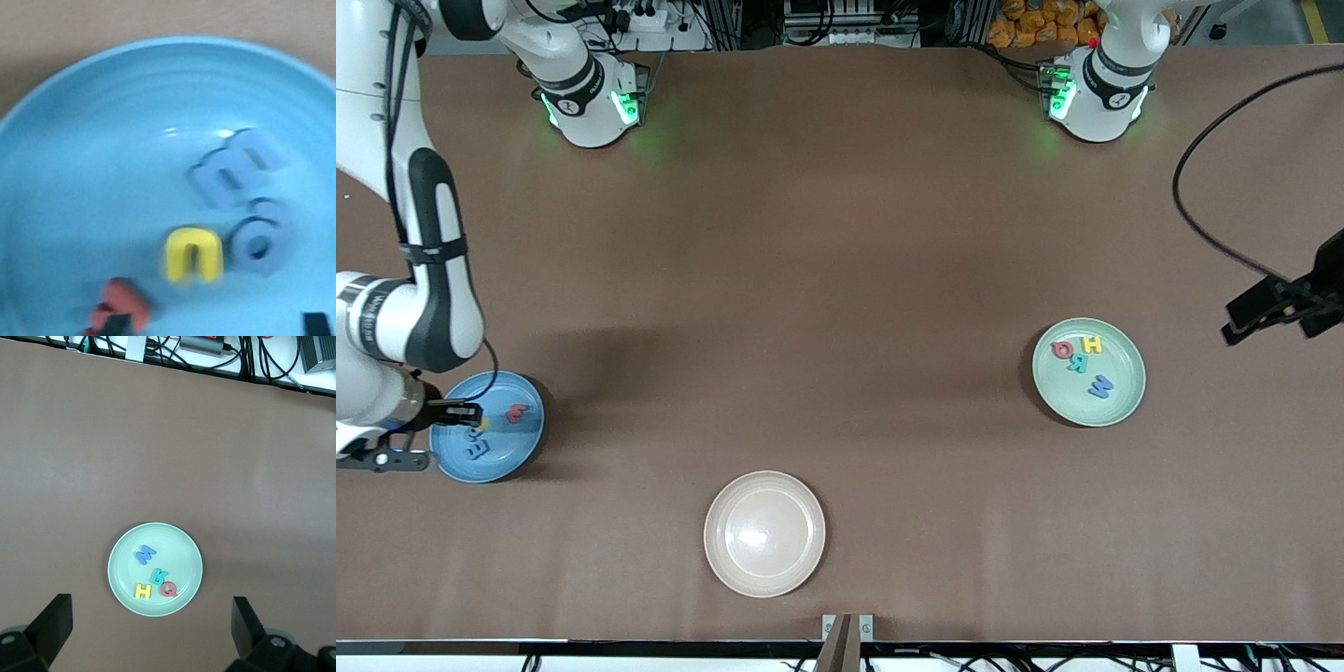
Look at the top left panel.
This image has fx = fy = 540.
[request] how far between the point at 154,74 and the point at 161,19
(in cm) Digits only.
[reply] 2.6
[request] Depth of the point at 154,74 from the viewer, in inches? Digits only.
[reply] 9.0
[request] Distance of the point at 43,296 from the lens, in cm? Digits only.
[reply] 25.4
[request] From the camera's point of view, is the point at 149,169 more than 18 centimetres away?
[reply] Yes.
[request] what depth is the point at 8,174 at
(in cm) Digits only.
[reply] 23.3
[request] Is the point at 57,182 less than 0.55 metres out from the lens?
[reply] Yes.
